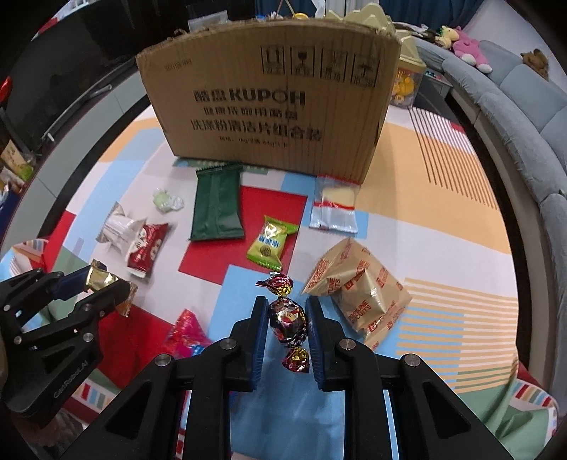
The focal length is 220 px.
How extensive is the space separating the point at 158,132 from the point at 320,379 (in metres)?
0.410

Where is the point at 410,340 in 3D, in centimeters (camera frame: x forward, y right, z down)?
(14.8, 10.3, 8.1)

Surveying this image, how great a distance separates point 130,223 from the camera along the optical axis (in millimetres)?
186

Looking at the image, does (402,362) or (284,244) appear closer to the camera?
(402,362)

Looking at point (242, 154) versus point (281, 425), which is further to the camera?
point (242, 154)

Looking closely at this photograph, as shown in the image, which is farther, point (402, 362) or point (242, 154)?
point (242, 154)

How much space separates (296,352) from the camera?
111mm

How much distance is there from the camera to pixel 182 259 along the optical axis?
0.189m

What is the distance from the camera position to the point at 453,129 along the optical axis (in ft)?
0.944

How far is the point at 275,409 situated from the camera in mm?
130

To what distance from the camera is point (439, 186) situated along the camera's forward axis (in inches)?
8.65

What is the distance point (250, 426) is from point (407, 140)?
15.09 inches

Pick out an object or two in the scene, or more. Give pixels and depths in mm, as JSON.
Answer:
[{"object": "yellow-green packet", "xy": [270, 241], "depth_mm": 178}, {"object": "dark red foil candy", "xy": [287, 320], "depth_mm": 107}, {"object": "crinkled tan biscuit bag", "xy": [358, 287], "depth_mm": 133}]

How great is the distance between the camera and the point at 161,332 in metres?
0.158

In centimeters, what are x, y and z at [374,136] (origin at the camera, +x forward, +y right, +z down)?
(15.4, 7.2, -8.9)

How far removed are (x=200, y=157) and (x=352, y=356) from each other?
0.263m

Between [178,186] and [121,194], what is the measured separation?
10.2 centimetres

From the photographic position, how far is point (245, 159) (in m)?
0.225
